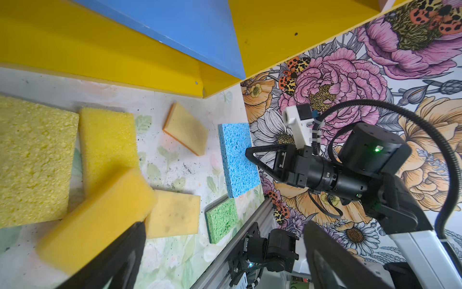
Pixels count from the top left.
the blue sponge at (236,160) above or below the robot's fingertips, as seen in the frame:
Above.
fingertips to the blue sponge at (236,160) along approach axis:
182 mm.
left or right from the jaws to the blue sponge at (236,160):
Right.
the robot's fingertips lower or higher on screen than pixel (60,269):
Higher.
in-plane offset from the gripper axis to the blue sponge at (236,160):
22 mm right, 74 mm down.
